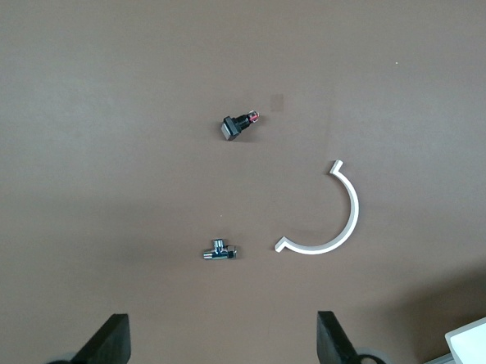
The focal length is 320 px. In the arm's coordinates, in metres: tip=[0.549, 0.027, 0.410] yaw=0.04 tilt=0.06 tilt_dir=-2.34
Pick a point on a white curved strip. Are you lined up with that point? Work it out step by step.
White curved strip: at (333, 244)
Going straight down, the gripper lands at: (249, 204)
Gap right in the image ≈ 0.146 m
Gap up in the image ≈ -0.072 m
Image right, in the arm's axes = (cos(yaw), sin(yaw)) = (cos(0.04), sin(0.04)) = (0.999, 0.040)
Image up, in the arm's axes = (-sin(yaw), cos(yaw)) = (-0.040, 0.999)
Move = gap right * image right + gap up * image up = 0.146 * (0.999, 0.040) + (-0.072) * (-0.040, 0.999) = (0.149, -0.066) m
Target = tip + move = (0.549, 0.027) + (0.149, -0.066) = (0.698, -0.039) m
Distance to move = sqrt(0.149^2 + (-0.066)^2) = 0.163 m
Lined up (within 0.02 m)? 0.163 >= 0.02, so no
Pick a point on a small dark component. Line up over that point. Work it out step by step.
Small dark component: at (232, 126)
Going straight down, the gripper lands at: (249, 204)
Gap right in the image ≈ -0.025 m
Gap up in the image ≈ 0.135 m
Image right, in the arm's axes = (cos(yaw), sin(yaw)) = (cos(0.04), sin(0.04)) = (0.999, 0.040)
Image up, in the arm's axes = (-sin(yaw), cos(yaw)) = (-0.040, 0.999)
Move = gap right * image right + gap up * image up = -0.025 * (0.999, 0.040) + 0.135 * (-0.040, 0.999) = (-0.030, 0.134) m
Target = tip + move = (0.549, 0.027) + (-0.030, 0.134) = (0.519, 0.161) m
Distance to move = sqrt((-0.030)^2 + 0.134^2) = 0.137 m
Lined up already (within 0.02 m)? 0.137 >= 0.02, so no
